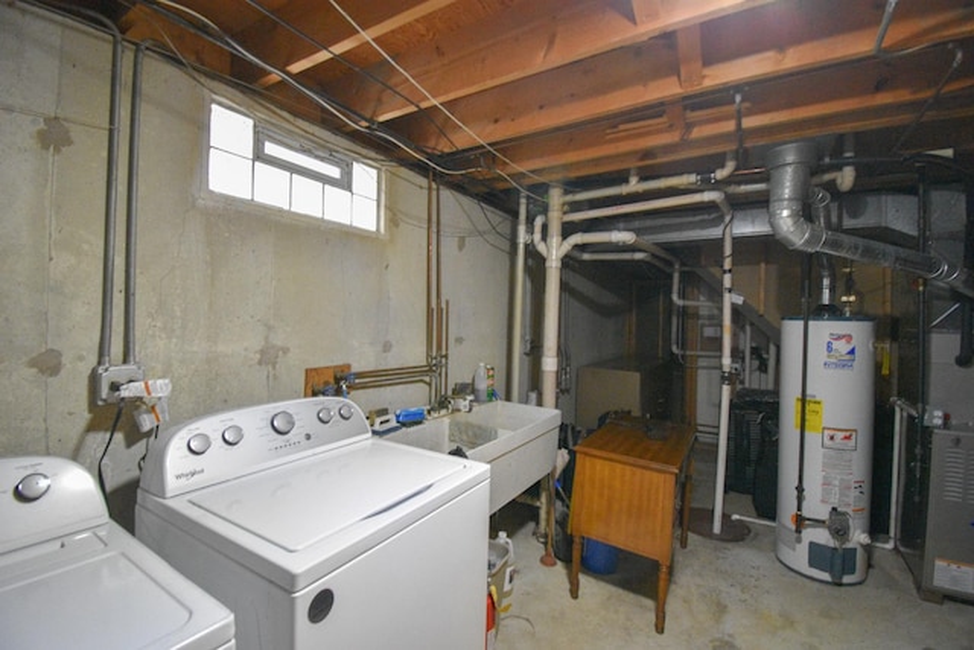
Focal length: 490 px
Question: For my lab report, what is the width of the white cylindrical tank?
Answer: 0.4 m

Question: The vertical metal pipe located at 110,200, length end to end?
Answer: 0.9 m

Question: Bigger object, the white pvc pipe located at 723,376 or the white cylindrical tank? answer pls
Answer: The white pvc pipe

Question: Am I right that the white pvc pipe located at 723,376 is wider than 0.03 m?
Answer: Yes

